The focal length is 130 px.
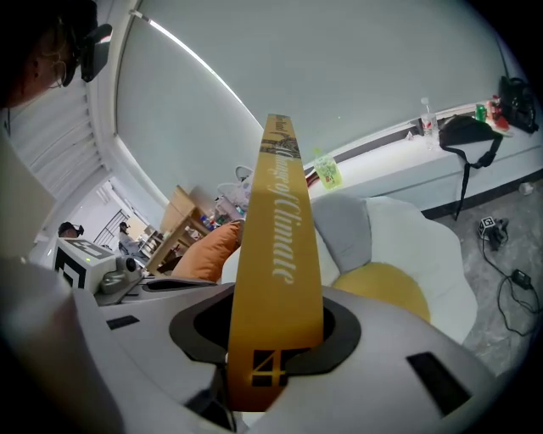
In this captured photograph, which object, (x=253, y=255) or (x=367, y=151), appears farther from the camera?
(x=367, y=151)

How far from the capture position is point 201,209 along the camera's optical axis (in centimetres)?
118.2

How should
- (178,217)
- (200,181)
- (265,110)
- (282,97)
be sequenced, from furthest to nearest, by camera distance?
(178,217)
(200,181)
(265,110)
(282,97)

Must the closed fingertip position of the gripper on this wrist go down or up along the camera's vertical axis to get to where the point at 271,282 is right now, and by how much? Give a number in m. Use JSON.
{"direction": "up", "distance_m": 0.022}

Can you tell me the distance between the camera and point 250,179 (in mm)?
912

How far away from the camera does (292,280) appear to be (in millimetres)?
60

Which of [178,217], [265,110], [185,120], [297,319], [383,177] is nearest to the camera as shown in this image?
[297,319]

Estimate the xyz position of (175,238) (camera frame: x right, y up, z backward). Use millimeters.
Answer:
(-829, -181, -961)

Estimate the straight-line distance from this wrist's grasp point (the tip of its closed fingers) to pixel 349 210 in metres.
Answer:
0.47

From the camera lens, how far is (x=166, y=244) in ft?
2.88

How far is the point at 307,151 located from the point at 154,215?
265.0 centimetres

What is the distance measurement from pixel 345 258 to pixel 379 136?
2.295ft

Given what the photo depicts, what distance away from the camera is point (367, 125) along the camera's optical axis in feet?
1.49

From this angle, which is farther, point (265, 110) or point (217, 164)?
point (217, 164)

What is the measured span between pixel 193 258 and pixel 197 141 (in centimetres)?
92.4

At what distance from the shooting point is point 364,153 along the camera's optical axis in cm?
62.2

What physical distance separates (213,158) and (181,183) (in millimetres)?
626

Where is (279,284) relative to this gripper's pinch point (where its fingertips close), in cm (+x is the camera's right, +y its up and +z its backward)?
(1.1, 2.1, 4.8)

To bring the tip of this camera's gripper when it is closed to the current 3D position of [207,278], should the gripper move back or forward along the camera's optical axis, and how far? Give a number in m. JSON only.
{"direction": "forward", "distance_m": 0.333}

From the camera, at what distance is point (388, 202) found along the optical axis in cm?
38.7

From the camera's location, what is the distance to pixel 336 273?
1.517 feet

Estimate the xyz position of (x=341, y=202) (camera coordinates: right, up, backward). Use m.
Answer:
(0.277, 0.061, -0.465)

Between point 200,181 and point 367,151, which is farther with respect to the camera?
point 200,181

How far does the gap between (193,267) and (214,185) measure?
91.1 centimetres

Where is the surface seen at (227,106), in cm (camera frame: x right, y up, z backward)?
(-27.7, 72.0, -65.4)

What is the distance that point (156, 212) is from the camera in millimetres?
1727

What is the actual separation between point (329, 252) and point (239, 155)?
877 mm
